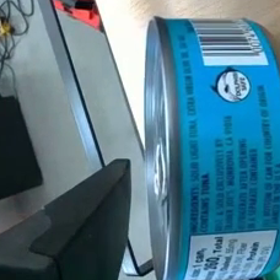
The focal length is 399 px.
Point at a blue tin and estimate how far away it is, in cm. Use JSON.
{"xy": [223, 151], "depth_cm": 9.3}
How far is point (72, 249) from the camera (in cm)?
6.3
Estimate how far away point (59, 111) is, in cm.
220.2
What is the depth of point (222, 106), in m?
0.094
